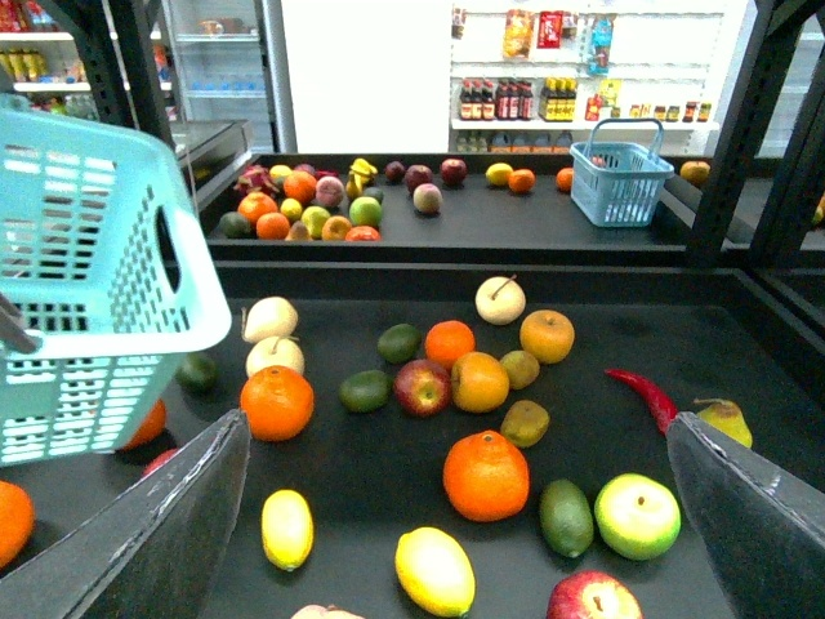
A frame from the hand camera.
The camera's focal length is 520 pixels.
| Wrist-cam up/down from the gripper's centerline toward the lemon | Down. |
